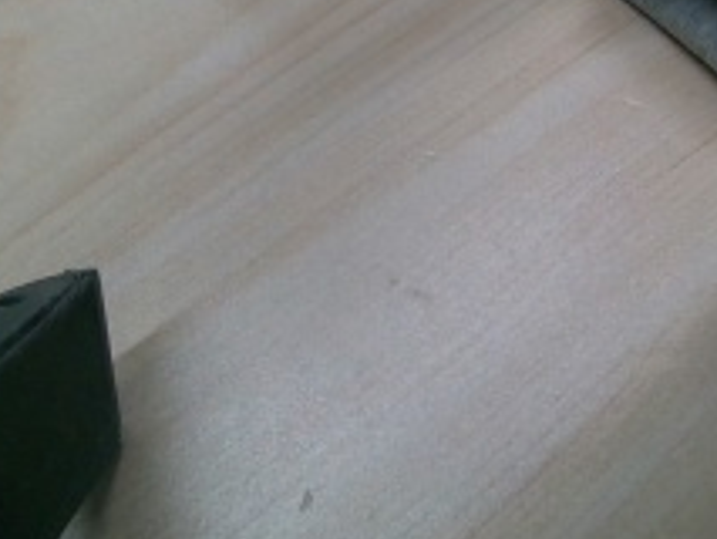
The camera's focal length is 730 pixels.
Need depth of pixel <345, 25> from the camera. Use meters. 0.128 m
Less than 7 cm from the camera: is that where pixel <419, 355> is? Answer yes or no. no
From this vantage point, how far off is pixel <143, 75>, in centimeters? 12.6 cm
